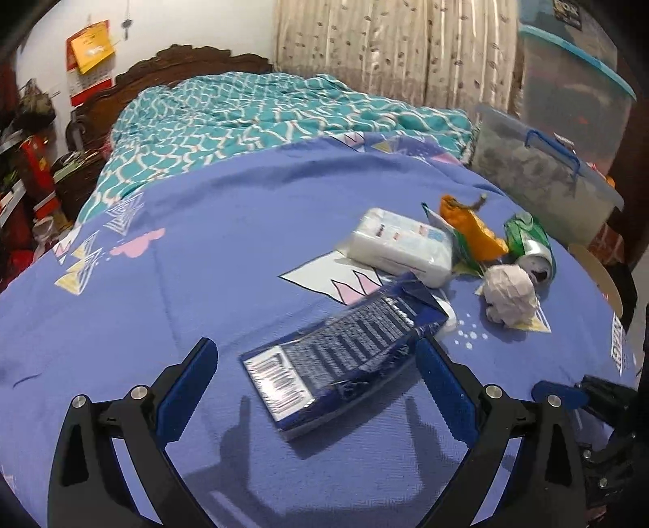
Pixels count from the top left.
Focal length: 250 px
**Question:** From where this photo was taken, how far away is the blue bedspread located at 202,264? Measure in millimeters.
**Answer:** ~228 millimeters

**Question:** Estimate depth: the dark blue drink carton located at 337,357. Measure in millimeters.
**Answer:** ~114 millimeters

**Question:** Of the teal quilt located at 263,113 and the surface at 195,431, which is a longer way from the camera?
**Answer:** the teal quilt located at 263,113

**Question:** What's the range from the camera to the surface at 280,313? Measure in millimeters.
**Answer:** ~192 millimeters

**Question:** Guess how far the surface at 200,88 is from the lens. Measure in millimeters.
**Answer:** ~1243 millimeters

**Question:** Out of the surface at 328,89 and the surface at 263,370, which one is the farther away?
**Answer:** the surface at 328,89

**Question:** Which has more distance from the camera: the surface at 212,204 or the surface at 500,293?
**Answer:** the surface at 212,204

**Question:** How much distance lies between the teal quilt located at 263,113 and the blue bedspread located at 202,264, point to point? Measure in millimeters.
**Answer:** ~836 millimeters

